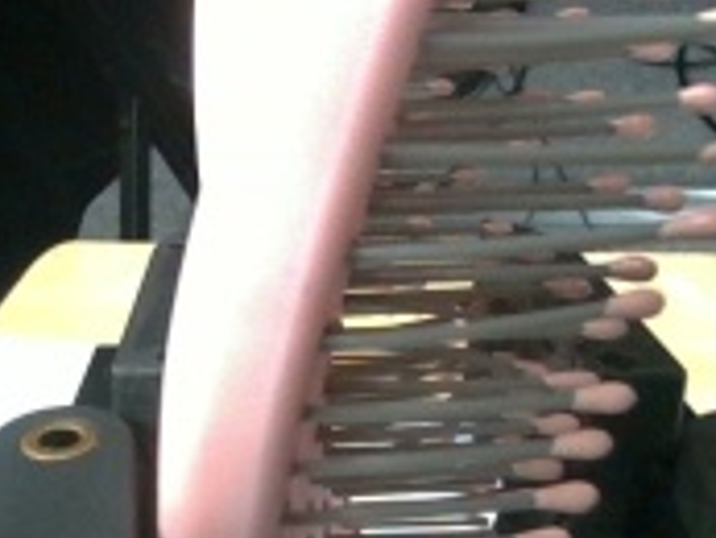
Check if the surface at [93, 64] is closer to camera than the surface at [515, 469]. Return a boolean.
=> False
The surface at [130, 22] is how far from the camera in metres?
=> 1.34
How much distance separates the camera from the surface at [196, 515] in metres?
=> 0.06
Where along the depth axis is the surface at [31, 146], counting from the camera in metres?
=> 1.33
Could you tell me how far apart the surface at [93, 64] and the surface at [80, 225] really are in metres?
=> 0.26
